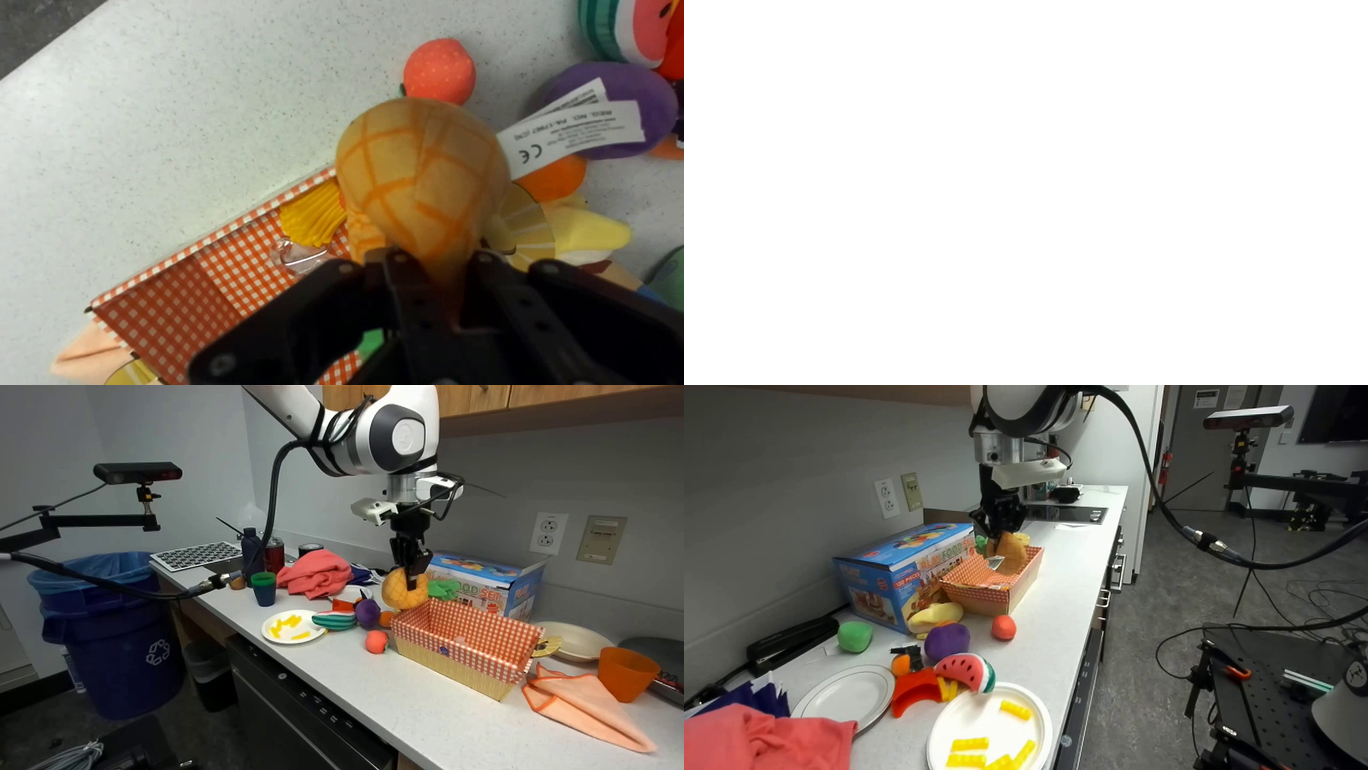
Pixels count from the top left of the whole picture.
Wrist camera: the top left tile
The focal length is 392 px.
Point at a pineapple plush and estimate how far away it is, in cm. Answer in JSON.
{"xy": [422, 171], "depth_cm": 13.5}
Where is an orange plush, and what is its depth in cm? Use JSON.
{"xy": [558, 180], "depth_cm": 30.6}
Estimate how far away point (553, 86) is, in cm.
28.9
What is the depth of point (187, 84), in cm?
31.7
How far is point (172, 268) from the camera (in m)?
0.35
